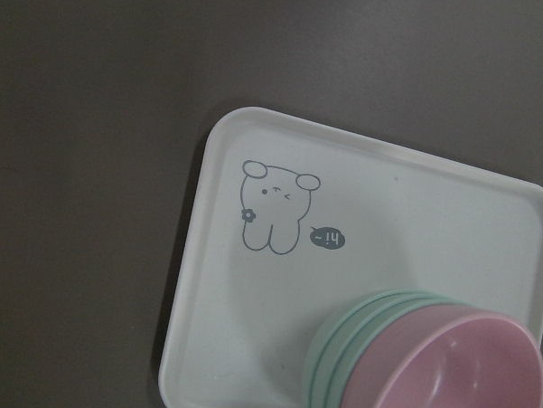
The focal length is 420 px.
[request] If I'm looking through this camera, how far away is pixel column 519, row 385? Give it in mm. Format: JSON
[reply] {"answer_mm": 270}
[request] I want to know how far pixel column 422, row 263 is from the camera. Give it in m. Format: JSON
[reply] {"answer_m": 0.336}
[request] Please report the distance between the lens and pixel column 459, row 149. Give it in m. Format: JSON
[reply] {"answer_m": 0.346}
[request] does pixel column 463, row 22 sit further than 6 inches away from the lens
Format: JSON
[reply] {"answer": true}
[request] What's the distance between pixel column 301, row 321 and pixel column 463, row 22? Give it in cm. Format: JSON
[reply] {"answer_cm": 27.8}
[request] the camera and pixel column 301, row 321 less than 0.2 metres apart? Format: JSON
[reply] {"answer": false}
